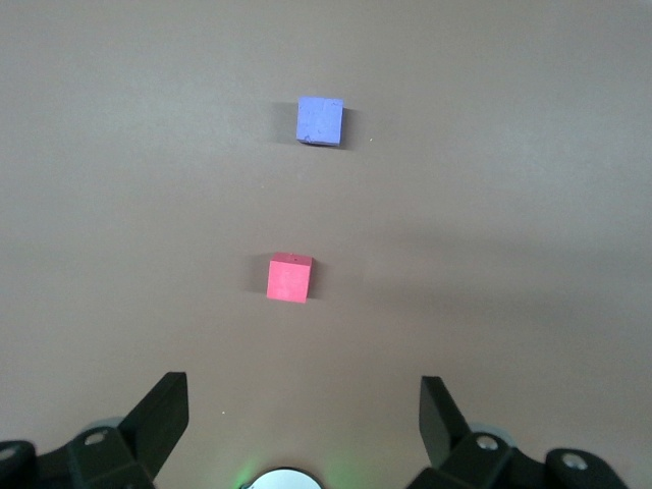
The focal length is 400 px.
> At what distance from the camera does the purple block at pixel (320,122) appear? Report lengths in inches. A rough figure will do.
22
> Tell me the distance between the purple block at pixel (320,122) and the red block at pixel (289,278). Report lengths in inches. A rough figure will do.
9
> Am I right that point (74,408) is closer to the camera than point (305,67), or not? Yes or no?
No.
